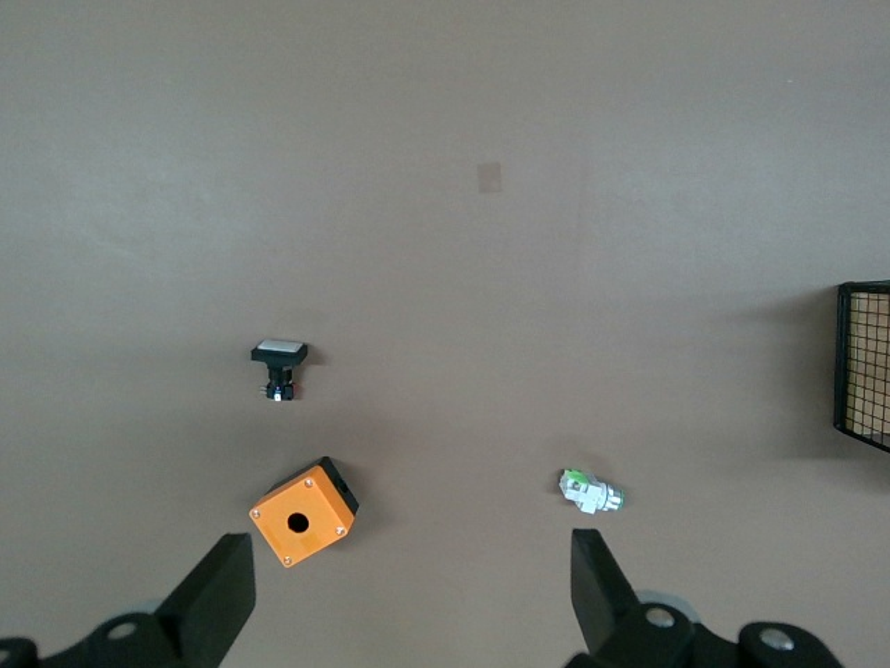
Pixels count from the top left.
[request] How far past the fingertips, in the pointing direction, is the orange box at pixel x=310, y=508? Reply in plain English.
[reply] Along the tool axis, the orange box at pixel x=310, y=508 sits beyond the tool tip by 14.2 in.
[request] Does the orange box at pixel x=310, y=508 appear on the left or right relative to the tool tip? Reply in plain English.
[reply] The side of the gripper that the orange box at pixel x=310, y=508 is on is the left.
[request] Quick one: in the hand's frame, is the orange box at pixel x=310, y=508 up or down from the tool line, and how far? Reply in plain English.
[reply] The TCP, moving up or down in the end effector's frame to center on the orange box at pixel x=310, y=508, needs to go 5.4 in down.
